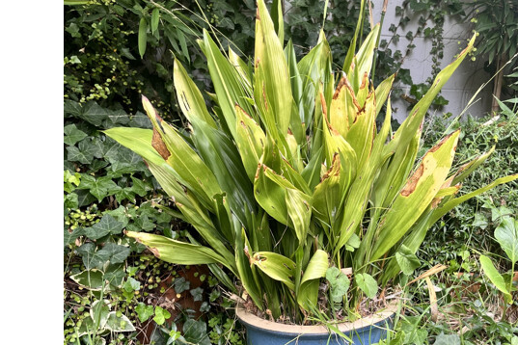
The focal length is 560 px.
[request] Which is nearest the camera out of the spot at x=160, y=28 and the long green leaf located at x=177, y=251?
[reply] The long green leaf located at x=177, y=251 is in front.
[request] Which is nearest the camera out of the pot rim located at x=313, y=330 and the spot at x=497, y=174?
[reply] The pot rim located at x=313, y=330 is in front.
[request] Which is nearest the camera out of the spot at x=366, y=329 and the spot at x=96, y=37?
[reply] The spot at x=366, y=329 is in front.
[request] What is the distance between the pot rim located at x=313, y=330 and the spot at x=366, y=329, measured point to point?
[reply] They're about 0.13m apart.
[request] how far away is the spot at x=96, y=37 from the long green leaf located at x=177, y=251
[reply] Approximately 0.83m.
[request] How far is the spot at x=497, y=174 from the spot at x=160, y=28?
[reply] roughly 1.23m
